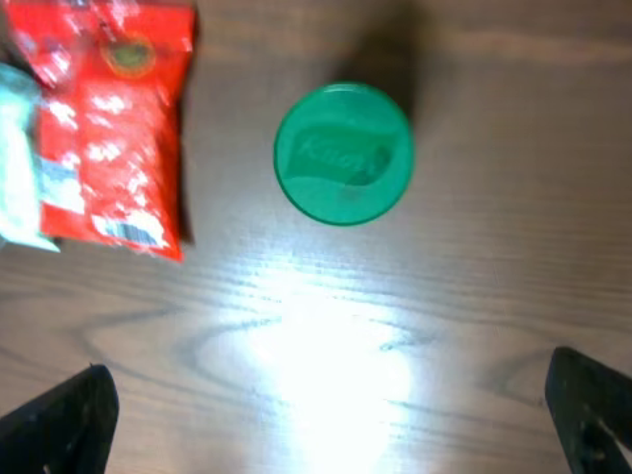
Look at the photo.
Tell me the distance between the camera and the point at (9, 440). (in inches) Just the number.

2.6

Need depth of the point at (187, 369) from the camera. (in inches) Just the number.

13.6

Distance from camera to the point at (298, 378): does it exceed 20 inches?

Nope

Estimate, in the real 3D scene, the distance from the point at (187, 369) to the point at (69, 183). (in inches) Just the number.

6.6

